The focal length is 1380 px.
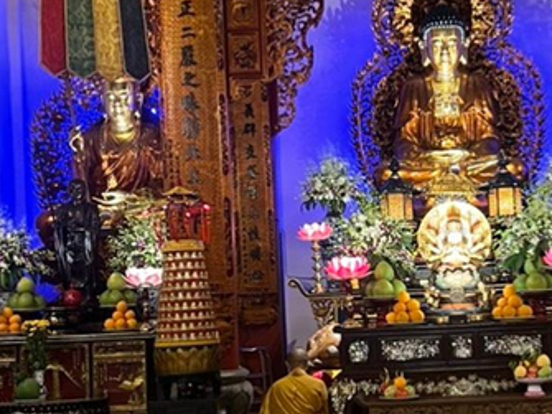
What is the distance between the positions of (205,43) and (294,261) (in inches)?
141

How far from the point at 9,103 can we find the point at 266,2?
344cm

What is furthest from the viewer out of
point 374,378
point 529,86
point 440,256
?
point 529,86

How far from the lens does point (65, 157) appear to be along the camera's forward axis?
12312mm

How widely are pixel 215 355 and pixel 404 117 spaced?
3.83 m

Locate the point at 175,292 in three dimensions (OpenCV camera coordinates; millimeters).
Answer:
(-641, 551, 8989)

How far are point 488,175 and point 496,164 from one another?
0.13m

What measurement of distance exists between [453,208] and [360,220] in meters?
0.75

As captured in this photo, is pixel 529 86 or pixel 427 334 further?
pixel 529 86

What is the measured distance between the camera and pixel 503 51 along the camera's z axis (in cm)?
1242

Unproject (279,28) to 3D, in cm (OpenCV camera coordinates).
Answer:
(2, -128, 990)

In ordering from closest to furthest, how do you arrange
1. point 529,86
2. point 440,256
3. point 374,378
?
1. point 374,378
2. point 440,256
3. point 529,86

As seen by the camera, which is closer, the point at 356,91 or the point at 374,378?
the point at 374,378

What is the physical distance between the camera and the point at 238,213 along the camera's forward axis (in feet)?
35.3

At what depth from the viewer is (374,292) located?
31.0ft

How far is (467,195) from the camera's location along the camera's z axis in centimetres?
1148

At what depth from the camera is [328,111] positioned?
12619 millimetres

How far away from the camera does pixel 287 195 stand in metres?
12.6

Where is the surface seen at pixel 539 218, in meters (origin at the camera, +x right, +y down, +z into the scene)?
(2.01, 0.09, 10.39)

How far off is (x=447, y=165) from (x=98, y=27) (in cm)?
495

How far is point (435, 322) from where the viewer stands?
8.64 m

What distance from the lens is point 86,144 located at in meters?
11.6
